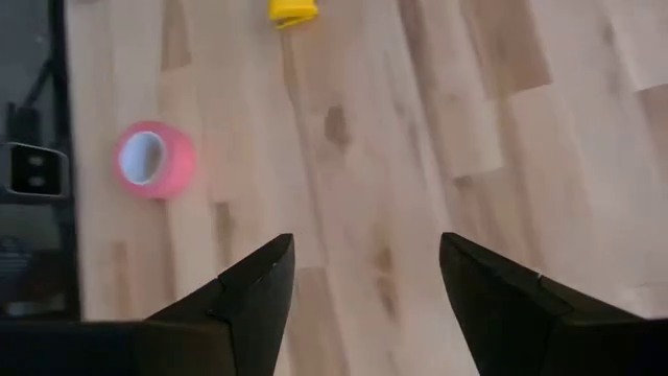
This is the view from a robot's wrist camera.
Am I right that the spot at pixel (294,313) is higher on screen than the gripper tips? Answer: No.
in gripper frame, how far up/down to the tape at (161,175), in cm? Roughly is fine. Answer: Move the gripper 3 cm down.
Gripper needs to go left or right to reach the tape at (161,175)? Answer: left
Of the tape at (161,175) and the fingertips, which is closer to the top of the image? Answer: The tape at (161,175) is closer to the top edge than the fingertips.
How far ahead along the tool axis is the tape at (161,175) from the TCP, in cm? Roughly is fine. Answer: 15 cm from the fingertips.
